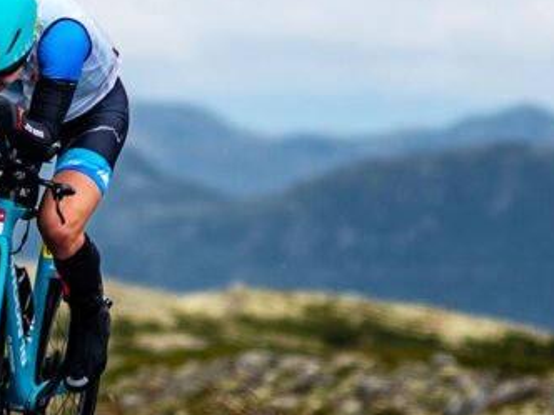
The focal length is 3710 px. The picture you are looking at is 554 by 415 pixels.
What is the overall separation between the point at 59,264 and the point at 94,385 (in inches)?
55.0

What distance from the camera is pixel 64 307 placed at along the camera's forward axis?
71.4ft

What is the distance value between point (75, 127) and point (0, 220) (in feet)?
4.04

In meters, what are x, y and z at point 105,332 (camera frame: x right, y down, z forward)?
(-1.00, 0.73, 21.67)

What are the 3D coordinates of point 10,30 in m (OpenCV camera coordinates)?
(-1.35, -0.90, 18.84)

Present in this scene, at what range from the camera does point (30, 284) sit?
2113cm

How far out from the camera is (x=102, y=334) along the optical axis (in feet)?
70.8

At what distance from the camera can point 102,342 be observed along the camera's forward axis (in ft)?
70.8

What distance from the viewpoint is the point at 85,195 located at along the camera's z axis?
20.2 m

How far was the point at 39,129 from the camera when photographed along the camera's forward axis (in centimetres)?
1907

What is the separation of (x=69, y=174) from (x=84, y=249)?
0.89 metres

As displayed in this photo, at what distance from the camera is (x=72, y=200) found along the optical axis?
2022 centimetres

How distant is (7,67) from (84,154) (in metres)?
1.80

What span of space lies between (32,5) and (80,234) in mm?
1926

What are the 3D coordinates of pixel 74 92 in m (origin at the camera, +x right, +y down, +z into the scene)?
(-1.09, -0.62, 19.90)

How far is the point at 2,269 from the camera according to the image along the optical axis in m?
19.6

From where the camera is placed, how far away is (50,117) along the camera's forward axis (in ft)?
63.3
